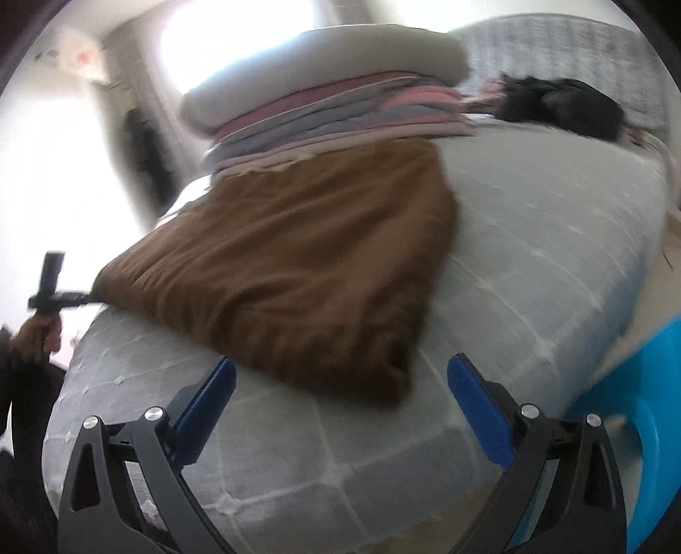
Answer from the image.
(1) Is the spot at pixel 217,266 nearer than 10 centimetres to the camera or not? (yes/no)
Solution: No.
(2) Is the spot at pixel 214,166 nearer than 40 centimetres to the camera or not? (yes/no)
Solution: No.
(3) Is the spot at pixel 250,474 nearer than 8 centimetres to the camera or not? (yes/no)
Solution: No.
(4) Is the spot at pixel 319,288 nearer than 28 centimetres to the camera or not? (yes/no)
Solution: Yes.
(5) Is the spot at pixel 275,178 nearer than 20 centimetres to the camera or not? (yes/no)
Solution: No.
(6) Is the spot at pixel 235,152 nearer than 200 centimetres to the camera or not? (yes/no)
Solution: Yes.
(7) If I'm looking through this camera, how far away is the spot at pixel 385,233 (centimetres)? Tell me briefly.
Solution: The spot at pixel 385,233 lies at roughly 21.5 centimetres from the camera.
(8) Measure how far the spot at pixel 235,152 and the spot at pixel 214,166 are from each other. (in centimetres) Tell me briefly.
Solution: Going straight from the spot at pixel 235,152 to the spot at pixel 214,166 covers 10.5 centimetres.
